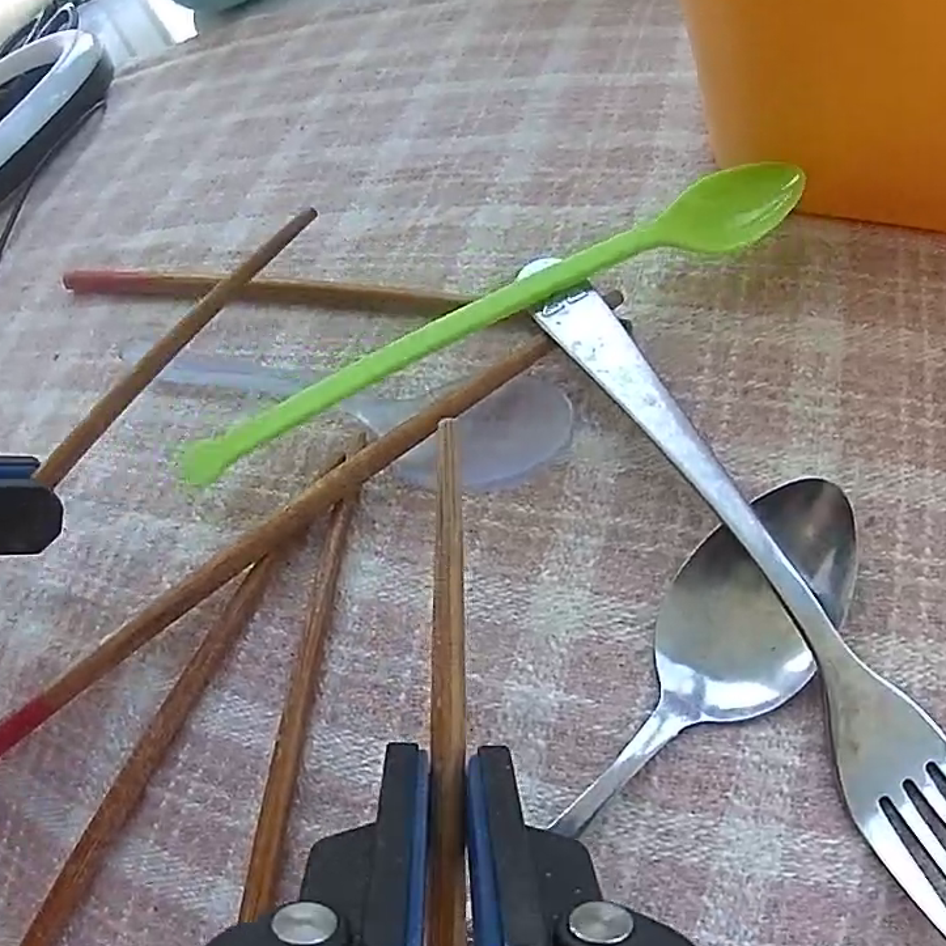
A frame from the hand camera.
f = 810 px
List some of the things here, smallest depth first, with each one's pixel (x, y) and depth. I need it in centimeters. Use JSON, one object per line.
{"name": "silver metal spoon", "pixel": [726, 649], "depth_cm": 14.7}
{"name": "green plastic spoon", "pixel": [724, 212], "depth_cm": 17.3}
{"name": "clear plastic spoon", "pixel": [527, 424], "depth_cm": 18.6}

